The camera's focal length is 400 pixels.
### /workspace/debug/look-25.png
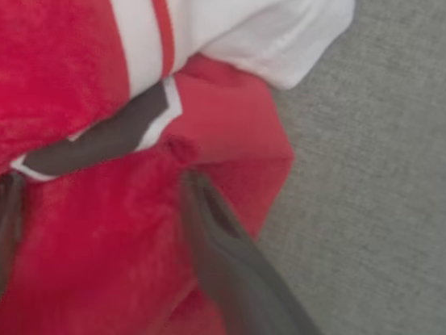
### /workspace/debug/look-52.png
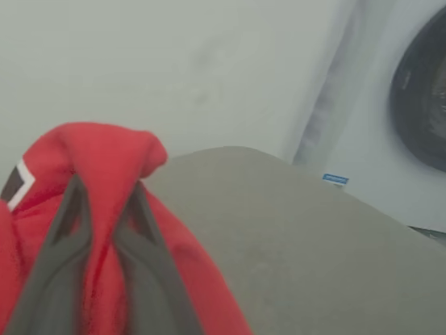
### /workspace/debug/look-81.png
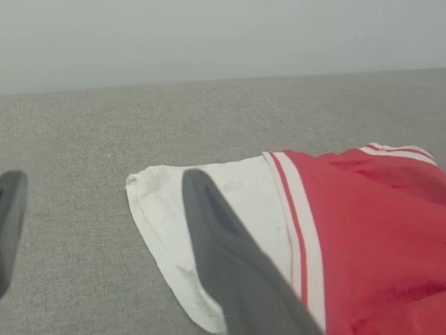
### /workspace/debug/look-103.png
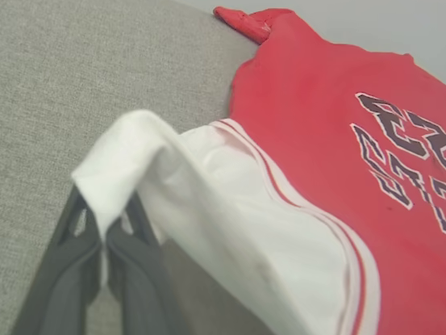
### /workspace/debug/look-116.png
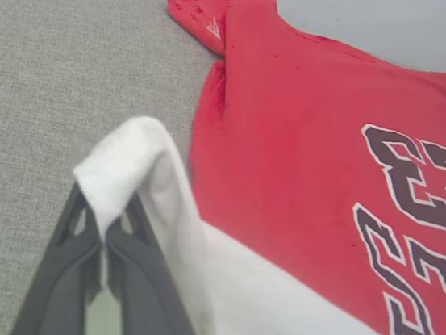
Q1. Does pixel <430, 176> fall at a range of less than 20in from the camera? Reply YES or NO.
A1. YES

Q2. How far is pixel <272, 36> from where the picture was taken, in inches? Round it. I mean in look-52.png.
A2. 34in

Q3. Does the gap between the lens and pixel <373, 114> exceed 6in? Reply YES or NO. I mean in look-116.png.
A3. YES

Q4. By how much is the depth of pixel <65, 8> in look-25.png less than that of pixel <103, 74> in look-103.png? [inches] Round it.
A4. 6in

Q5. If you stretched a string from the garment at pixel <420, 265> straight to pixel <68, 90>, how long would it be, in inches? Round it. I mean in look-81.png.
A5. 19in

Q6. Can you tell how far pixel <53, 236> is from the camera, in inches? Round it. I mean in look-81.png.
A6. 10in

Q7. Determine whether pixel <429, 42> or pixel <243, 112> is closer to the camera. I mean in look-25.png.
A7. Pixel <243, 112>

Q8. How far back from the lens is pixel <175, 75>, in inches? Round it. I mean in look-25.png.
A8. 4in

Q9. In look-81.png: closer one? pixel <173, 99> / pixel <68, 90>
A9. Pixel <173, 99>

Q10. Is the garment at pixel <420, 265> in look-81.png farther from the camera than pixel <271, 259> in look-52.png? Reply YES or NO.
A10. NO

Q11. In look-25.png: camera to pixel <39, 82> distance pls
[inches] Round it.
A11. 3in

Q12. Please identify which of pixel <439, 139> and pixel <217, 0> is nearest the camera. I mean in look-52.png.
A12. Pixel <217, 0>

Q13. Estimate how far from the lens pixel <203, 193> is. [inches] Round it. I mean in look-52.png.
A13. 21in

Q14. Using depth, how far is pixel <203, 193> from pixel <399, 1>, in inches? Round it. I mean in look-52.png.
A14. 22in

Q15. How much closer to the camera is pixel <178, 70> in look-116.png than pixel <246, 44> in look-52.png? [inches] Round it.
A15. 22in

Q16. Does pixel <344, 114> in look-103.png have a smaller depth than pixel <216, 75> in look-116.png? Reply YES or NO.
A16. NO

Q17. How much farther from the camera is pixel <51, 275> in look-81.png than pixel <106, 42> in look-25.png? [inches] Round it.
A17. 5in

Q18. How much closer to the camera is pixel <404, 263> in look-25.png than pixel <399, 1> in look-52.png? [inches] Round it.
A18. 27in

